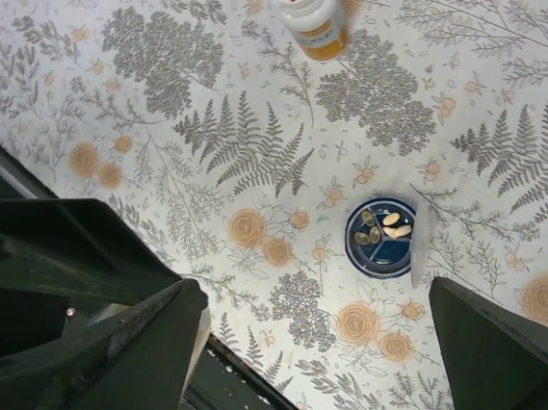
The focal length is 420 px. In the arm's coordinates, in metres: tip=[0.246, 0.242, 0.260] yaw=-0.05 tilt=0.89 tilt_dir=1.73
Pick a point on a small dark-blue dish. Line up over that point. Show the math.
Small dark-blue dish: at (379, 259)
Spot straight below the gripper: (383, 251)
Error right in the image ≈ -0.003 m
Error up in the image ≈ -0.006 m
Image right, in the arm's axes = (cos(yaw), sin(yaw)) = (cos(-0.05), sin(-0.05)) = (0.999, -0.050)
Image up, in the arm's axes = (-sin(yaw), cos(yaw)) = (0.050, 0.999)
Move = error right · image right + error up · image up = -0.003 · (0.999, -0.050) + (-0.006) · (0.050, 0.999) = (-0.003, -0.006) m
Goal = tip + move = (0.246, 0.242) + (-0.003, -0.006) = (0.243, 0.236) m
Distance to move = √((-0.003)² + (-0.006)²) = 0.007 m
Lined up before moving (within 0.02 m)? 0.007 < 0.02, so yes
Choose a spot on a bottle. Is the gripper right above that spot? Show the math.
Bottle: at (314, 18)
Spot straight below the gripper: (383, 251)
Error right in the image ≈ -0.045 m
Error up in the image ≈ 0.186 m
Image right, in the arm's axes = (cos(yaw), sin(yaw)) = (cos(-0.05), sin(-0.05)) = (0.999, -0.050)
Image up, in the arm's axes = (-sin(yaw), cos(yaw)) = (0.050, 0.999)
Move = error right · image right + error up · image up = -0.045 · (0.999, -0.050) + 0.186 · (0.050, 0.999) = (-0.036, 0.188) m
Goal = tip + move = (0.246, 0.242) + (-0.036, 0.188) = (0.210, 0.430) m
Distance to move = √((-0.036)² + 0.188²) = 0.191 m
Lined up (within 0.02 m)? 0.191 ≥ 0.02, so no
